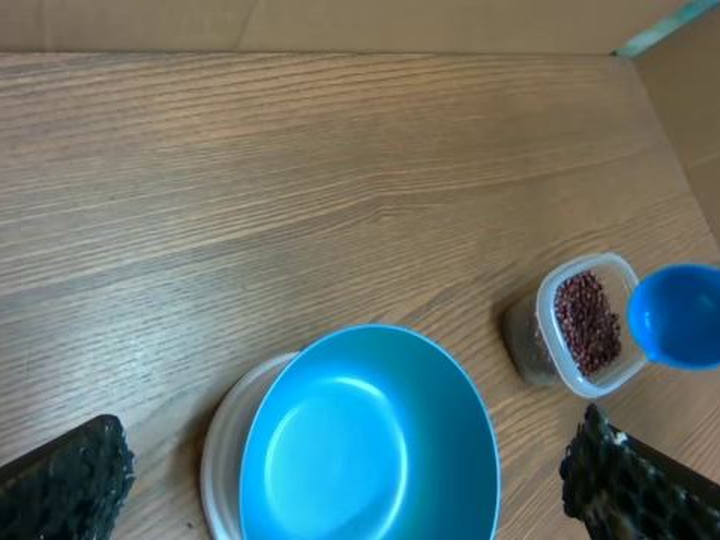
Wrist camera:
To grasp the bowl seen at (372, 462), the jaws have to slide right.
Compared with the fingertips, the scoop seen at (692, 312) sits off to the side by 28.7 centimetres to the right.
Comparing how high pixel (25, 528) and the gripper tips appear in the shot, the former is lower.
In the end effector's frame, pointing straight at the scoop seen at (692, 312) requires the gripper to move down.
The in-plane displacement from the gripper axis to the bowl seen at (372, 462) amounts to 1.0 centimetres to the right and 19.6 centimetres down.
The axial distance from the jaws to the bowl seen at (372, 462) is 17.4 centimetres.
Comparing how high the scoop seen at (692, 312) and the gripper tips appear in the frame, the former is higher.
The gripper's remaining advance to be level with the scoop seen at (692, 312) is 28.7 centimetres.
